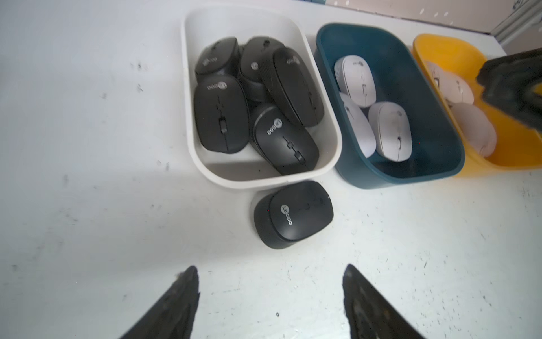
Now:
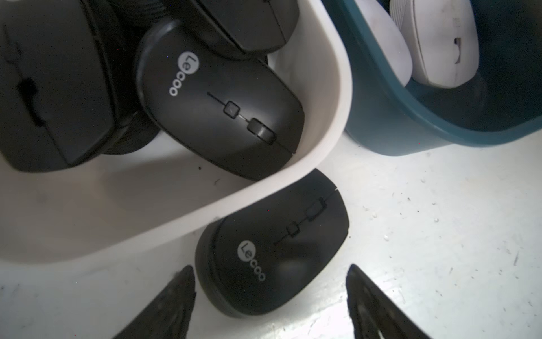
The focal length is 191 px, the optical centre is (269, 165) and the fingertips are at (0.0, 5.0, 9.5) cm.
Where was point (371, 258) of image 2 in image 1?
[343, 241]
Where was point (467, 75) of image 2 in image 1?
[405, 156]
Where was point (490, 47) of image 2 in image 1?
[417, 145]
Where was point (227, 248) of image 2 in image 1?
[276, 205]
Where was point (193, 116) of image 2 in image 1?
[274, 144]
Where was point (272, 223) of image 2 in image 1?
[297, 201]
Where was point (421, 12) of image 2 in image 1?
[382, 120]
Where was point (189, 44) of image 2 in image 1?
[279, 115]
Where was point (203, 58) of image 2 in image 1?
[283, 122]
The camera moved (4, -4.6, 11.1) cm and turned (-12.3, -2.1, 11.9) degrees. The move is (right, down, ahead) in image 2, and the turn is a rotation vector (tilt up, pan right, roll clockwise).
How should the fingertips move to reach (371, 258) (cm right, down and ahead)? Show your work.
In image 1: (343, 241)
Lens distortion: small
Corrected for the turn = (343, 241) rotated by (12.3, 2.1, -11.9) degrees = (357, 181)
Shift in y = 181 - 258 = -77 px
Pixels from centre = 181 - 165 = 16 px
Depth = (focal length × move down - pixels from centre × move ahead) / shift = (191 × (-4.6) - 16 × 11.1) / (-77) = (-878.6 - 177.6) / (-77) = -1056.2 / (-77) = 13.7 cm
Right of the camera ≈ 7.3 cm
Down from the camera ≈ 6.3 cm
From the fingertips = (right, down, depth) - fingertips = (7.3, 6.3, 13.7) - (0.0, 5.0, 9.5) = (7.3, 1.3, 4.2) cm
If I closed now, would that point be between the fingertips? no
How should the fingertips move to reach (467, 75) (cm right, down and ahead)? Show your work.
In image 1: (405, 156)
Lens distortion: small
Corrected for the turn = (405, 156) rotated by (12.3, 2.1, -11.9) degrees = (414, 82)
Shift in x = 414 - 467 = -53 px
Pixels from centre = 414 - 269 = 145 px
Depth = (focal length × move right - pixels from centre × move ahead) / shift = (191 × 4 - 145 × 11.1) / (-53) = (764 - 1609.5) / (-53) = -845.5 / (-53) = 16.0 cm
Right of the camera ≈ 16.7 cm
Down from the camera ≈ -7.1 cm
From the fingertips = (right, down, depth) - fingertips = (16.7, -7.1, 16.0) - (0.0, 5.0, 9.5) = (16.7, -12.1, 6.5) cm
If I closed now, would that point be between the fingertips? no
